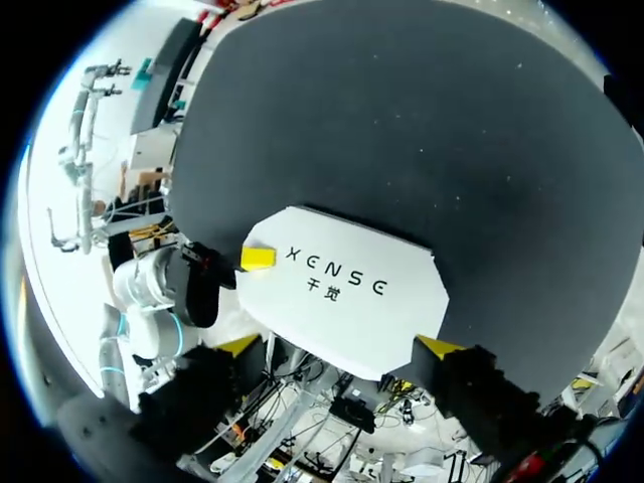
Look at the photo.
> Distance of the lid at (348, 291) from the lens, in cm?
22.6 cm
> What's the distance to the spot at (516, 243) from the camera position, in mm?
196 mm
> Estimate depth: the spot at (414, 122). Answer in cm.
21.8 cm
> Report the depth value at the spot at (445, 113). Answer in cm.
19.7 cm
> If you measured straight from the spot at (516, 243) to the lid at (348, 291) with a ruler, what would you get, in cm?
22.6 cm
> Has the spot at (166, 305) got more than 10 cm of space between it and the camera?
yes
